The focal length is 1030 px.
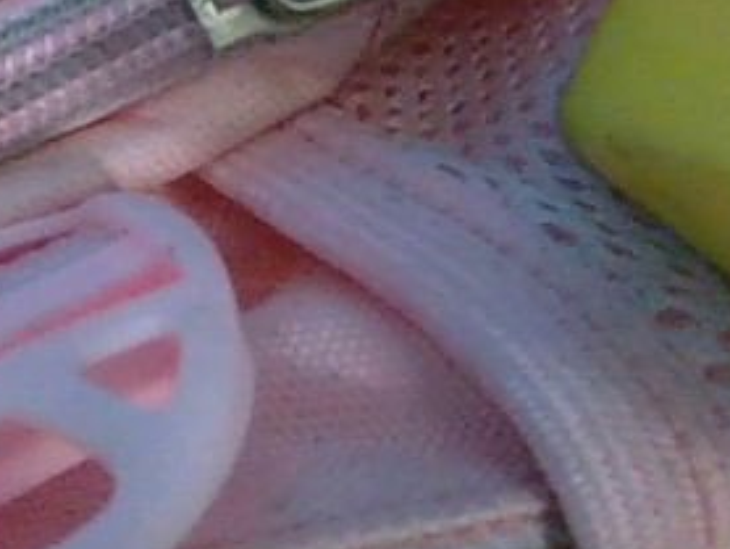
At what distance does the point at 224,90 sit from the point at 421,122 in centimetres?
1.5

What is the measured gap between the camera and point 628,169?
6.6 centimetres

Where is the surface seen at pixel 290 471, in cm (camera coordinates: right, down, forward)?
(-0.5, 1.2, 6.3)

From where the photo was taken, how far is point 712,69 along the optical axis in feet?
0.197

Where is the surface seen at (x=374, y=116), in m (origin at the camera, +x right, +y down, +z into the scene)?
(0.001, -0.012, 0.080)

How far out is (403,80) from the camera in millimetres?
81

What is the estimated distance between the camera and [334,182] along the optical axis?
0.075 meters

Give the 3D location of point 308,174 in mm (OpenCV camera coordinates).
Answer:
(-4, -7, 76)

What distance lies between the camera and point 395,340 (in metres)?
0.069

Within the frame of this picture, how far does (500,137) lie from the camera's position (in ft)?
0.253

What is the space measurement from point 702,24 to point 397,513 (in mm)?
34

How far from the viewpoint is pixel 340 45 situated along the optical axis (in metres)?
0.080

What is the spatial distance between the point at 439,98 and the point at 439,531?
0.035 meters

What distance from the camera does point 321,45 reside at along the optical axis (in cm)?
7.9

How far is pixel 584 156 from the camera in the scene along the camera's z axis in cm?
7.2
